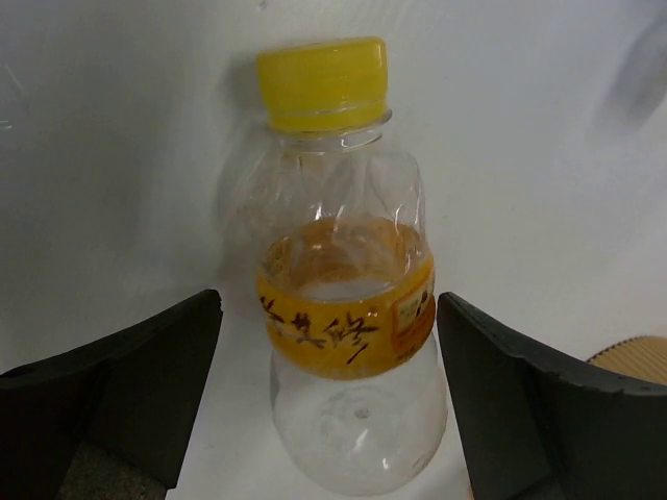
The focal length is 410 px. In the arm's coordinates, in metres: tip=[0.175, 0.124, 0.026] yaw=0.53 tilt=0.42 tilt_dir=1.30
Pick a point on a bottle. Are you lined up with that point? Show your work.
Bottle: pixel (346, 276)
Spot straight below the gripper: (326, 299)
Offset right in the picture ≈ 0.000 m
Offset up in the picture ≈ 0.026 m
Picture right, in the arm's axes = (cos(yaw), sin(yaw)) = (cos(0.53), sin(0.53)) = (0.863, 0.506)
Picture up, in the arm's axes = (-sin(yaw), cos(yaw)) = (-0.506, 0.863)
Move = offset right × picture right + offset up × picture up = 0.000 × (0.863, 0.506) + 0.026 × (-0.506, 0.863) = (-0.013, 0.022) m
New position = tip + move = (0.175, 0.124) + (-0.013, 0.022) = (0.162, 0.146) m
Length of the move = √((-0.013)² + 0.022²) = 0.026 m
Lined up (within 0.02 m)? 0.026 ≥ 0.02, so no
